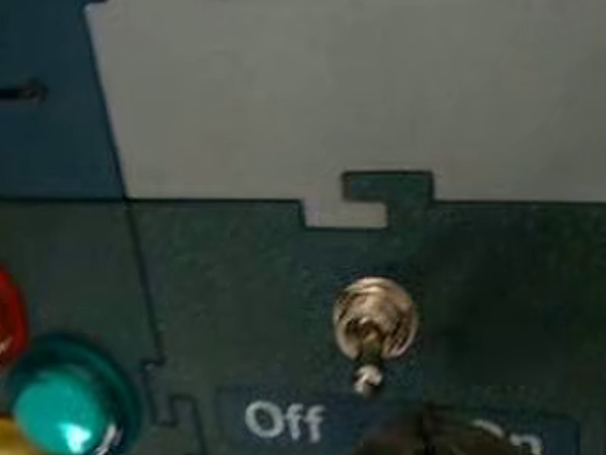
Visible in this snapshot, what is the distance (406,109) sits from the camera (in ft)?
0.449

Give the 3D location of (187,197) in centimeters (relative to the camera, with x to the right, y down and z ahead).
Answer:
(-2.2, -0.6, 15.9)

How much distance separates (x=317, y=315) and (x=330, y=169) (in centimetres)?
3.1

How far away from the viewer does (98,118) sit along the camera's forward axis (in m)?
0.159

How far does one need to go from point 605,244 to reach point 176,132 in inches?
3.19

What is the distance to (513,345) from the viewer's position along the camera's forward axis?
0.477ft

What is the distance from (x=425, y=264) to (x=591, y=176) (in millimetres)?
34

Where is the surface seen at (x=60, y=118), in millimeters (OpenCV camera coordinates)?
(-47, -21, 162)

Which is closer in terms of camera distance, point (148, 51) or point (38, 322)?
point (148, 51)

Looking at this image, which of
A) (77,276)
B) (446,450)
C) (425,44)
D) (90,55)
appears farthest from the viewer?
(77,276)

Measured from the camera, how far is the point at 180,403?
0.590ft

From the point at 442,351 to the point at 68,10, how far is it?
0.308 feet

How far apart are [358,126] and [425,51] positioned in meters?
0.018

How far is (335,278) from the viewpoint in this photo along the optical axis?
0.154m

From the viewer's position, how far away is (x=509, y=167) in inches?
5.27

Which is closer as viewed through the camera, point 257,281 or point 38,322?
point 257,281

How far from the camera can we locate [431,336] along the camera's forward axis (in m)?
0.151

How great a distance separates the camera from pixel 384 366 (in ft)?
0.503

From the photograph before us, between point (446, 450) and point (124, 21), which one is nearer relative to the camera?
point (446, 450)

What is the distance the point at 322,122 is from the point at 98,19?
0.045 m

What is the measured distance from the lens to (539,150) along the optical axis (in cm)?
13.1

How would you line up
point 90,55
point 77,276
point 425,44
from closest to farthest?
1. point 425,44
2. point 90,55
3. point 77,276

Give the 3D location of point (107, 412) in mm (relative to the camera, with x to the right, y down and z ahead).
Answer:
(-43, 42, 180)
